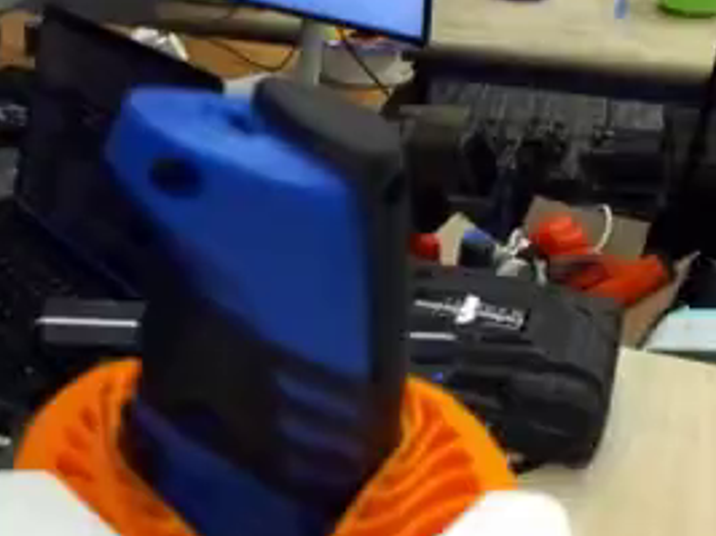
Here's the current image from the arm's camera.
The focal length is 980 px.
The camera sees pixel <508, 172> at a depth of two hundred ninety-three centimetres.
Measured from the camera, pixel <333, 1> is one hundred fifty-eight centimetres away.
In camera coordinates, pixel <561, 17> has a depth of two hundred fifty centimetres.
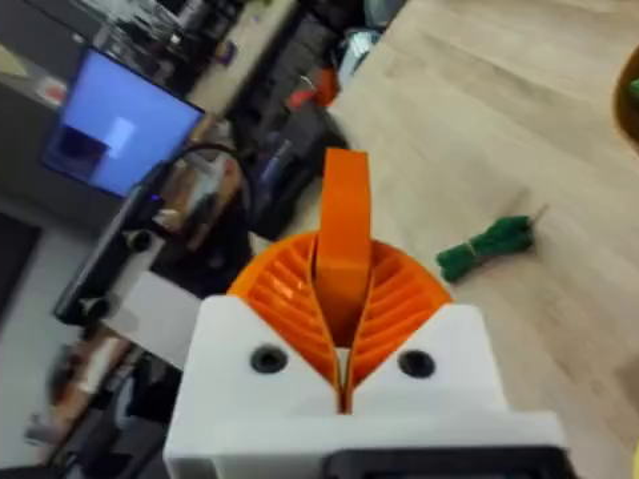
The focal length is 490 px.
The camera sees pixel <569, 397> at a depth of thirty-seven centimetres.
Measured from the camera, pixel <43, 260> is three hundred twenty-eight centimetres away.
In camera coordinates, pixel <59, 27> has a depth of three hundred five centimetres.
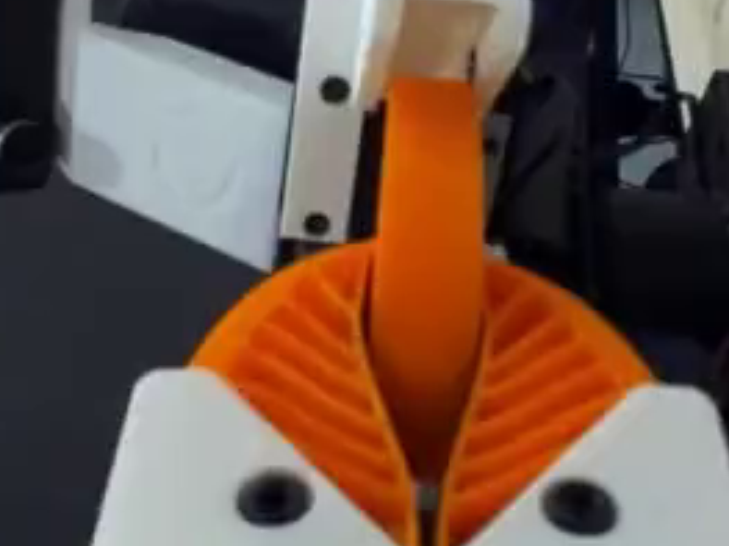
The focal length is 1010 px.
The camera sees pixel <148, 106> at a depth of thirty-three centimetres.
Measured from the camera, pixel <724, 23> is fifty-two centimetres away.
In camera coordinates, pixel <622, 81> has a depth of eighty-three centimetres.
